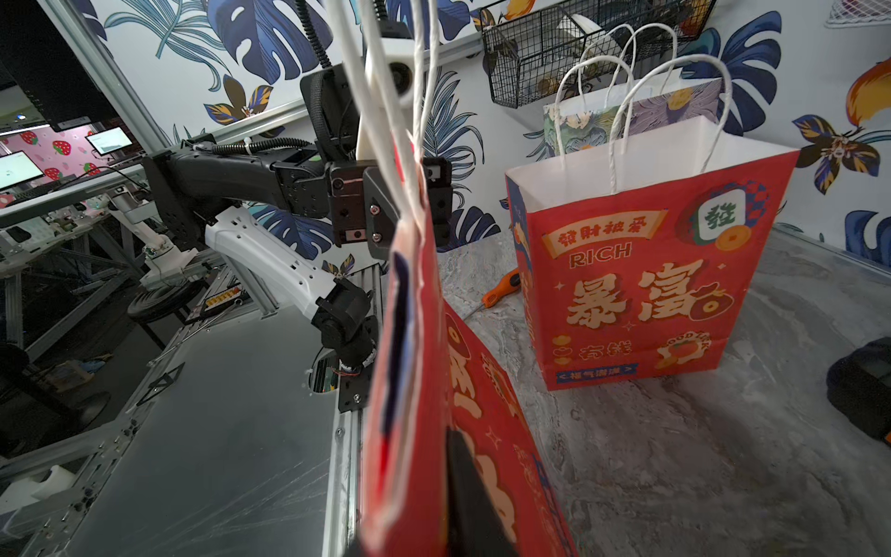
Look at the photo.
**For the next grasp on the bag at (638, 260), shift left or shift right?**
right

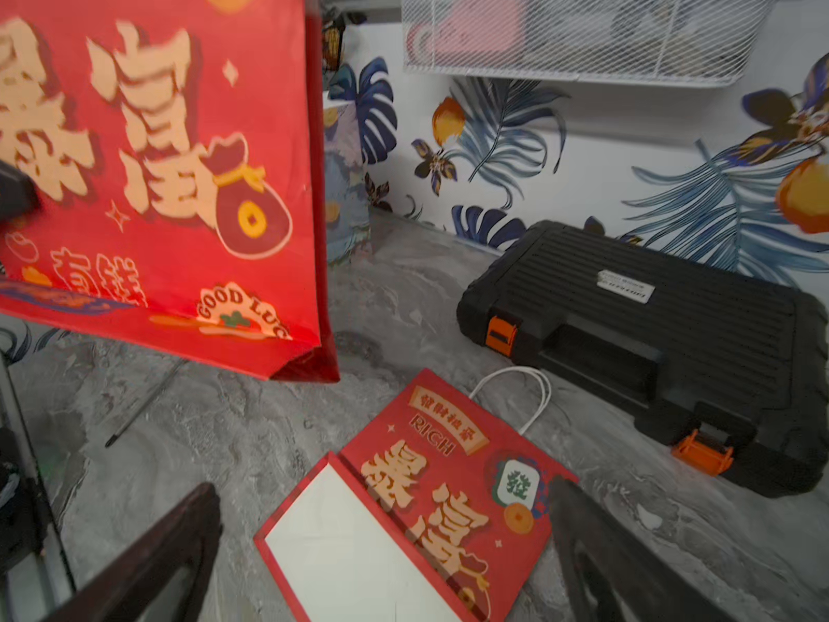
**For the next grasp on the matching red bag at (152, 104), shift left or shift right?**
left

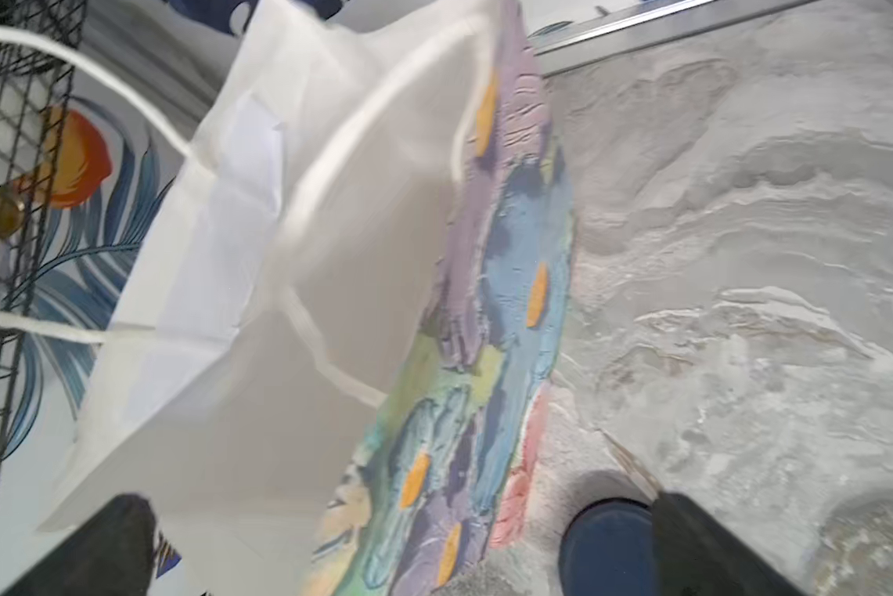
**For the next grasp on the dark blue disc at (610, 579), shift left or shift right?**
right

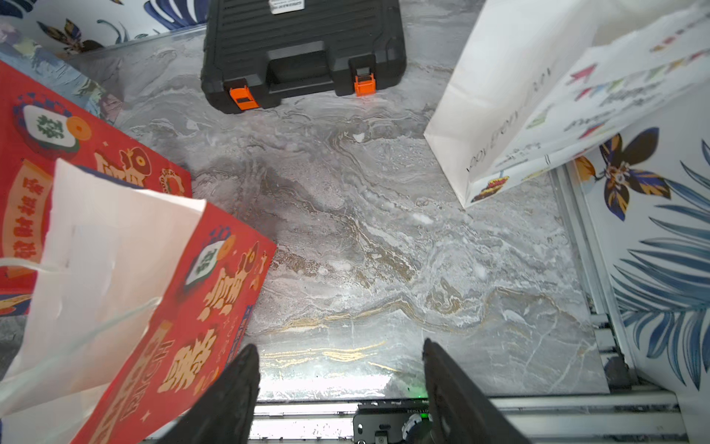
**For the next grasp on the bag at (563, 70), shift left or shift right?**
right

